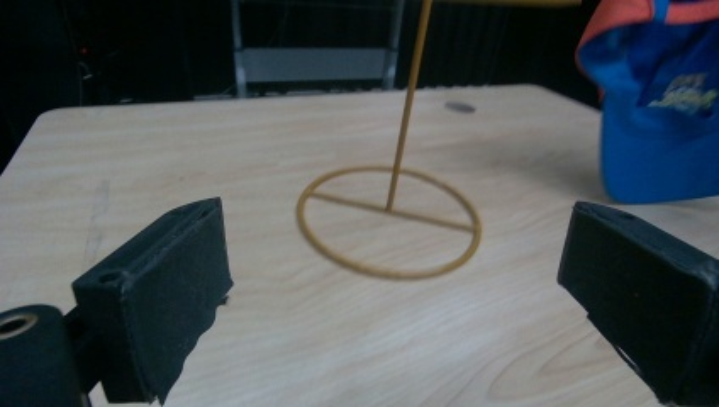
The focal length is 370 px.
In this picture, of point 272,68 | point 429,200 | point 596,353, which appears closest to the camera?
point 596,353

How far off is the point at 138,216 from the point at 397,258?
0.210m

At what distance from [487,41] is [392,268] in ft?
8.723

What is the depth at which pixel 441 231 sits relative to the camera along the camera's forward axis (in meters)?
0.312

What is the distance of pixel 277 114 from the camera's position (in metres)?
0.494

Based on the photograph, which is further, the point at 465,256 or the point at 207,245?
the point at 465,256

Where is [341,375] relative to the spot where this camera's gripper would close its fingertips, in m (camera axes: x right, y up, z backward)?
(-0.019, -0.086, -0.086)

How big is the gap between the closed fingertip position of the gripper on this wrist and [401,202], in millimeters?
233

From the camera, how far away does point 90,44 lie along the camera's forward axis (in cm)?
156.3

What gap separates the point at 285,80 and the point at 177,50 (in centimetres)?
49.8

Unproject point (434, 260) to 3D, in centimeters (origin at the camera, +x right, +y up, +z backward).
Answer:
(5.8, -4.3, -28.2)

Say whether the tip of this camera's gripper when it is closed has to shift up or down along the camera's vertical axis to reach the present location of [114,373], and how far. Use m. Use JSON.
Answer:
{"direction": "down", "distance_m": 0.020}

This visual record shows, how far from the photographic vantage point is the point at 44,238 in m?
0.265

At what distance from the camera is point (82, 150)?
37.3 centimetres

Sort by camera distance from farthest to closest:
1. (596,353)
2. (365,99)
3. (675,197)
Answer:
(365,99) → (675,197) → (596,353)

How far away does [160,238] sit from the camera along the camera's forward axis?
0.070 meters

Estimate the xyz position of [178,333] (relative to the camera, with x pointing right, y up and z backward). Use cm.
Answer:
(-3.5, -2.5, -7.1)

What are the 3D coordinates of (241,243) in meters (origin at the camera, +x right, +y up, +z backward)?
(-0.090, -0.030, -0.280)

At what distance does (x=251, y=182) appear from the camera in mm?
350

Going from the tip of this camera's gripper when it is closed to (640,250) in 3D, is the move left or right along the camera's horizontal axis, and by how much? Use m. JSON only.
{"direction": "right", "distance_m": 0.046}

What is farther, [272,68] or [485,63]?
[485,63]

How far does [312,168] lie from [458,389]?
0.251m

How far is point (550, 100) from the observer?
2.164 ft

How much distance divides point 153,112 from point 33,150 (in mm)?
134

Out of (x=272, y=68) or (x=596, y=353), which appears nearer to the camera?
(x=596, y=353)

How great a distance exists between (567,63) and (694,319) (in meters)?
1.738

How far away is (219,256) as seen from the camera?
0.285ft
